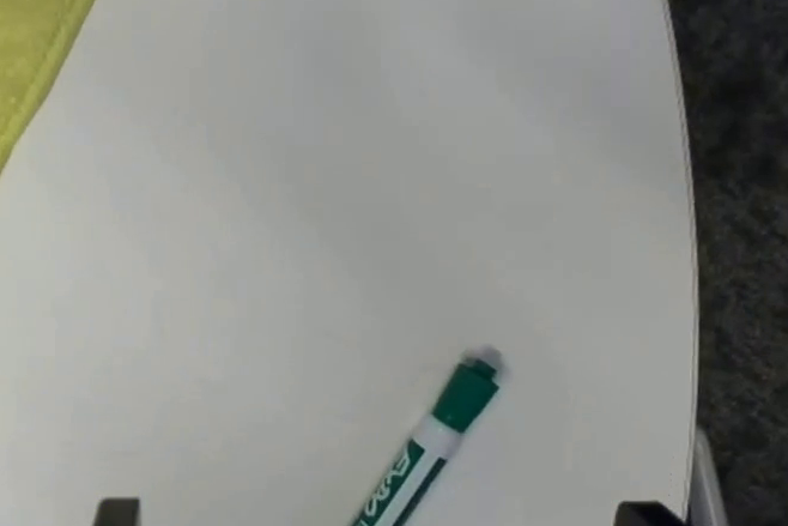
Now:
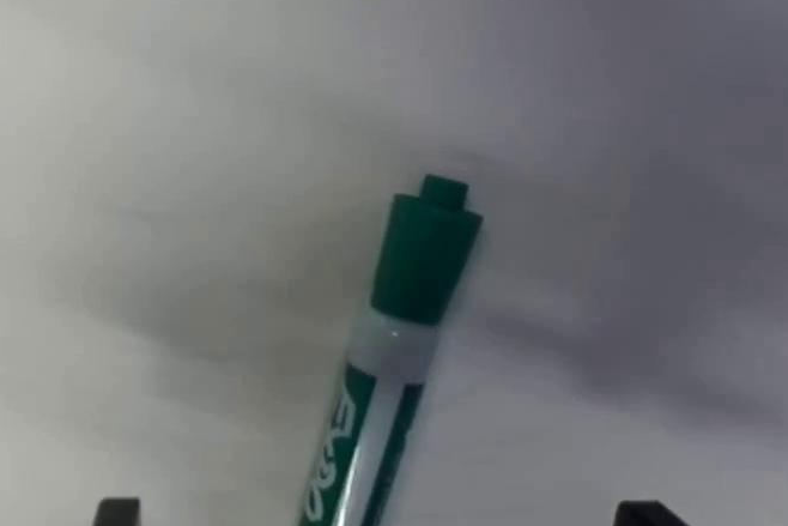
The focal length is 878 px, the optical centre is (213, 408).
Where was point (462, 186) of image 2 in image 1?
[493, 369]
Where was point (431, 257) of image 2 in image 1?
[470, 397]
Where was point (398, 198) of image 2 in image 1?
[459, 365]
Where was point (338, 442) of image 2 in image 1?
[394, 477]
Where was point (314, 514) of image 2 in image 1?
[369, 512]
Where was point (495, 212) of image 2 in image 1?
[506, 386]
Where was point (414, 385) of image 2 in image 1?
[443, 459]
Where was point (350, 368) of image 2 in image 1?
[411, 442]
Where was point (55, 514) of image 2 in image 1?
[229, 473]
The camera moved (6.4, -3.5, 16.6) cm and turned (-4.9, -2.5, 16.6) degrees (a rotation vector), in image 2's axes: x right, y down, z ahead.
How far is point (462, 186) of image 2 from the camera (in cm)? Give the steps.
Same point in image 1: (493, 369)
Lens distortion: small
Without the rotation = (493, 369) rotated by (4.9, 2.5, -16.6) degrees = (504, 207)
Disparity in x = 504 - 462 = 42 px
Pixels from centre = 504 - 213 = 291 px
Depth = (focal length * move right - pixels from centre * move ahead) / disparity = (878 * 6.4 - 291 * 16.6) / 42 = (5619.2 - 4830.6) / 42 = 788.6 / 42 = 18.8 cm
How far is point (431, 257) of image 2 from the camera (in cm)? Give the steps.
Same point in image 1: (470, 397)
Lens distortion: small
Without the rotation = (470, 397) rotated by (4.9, 2.5, -16.6) degrees = (489, 242)
Disparity in x = 489 - 431 = 58 px
Pixels from centre = 489 - 213 = 276 px
Depth = (focal length * move right - pixels from centre * move ahead) / disparity = (878 * 6.4 - 276 * 16.6) / 58 = (5619.2 - 4581.6) / 58 = 1037.6 / 58 = 17.9 cm
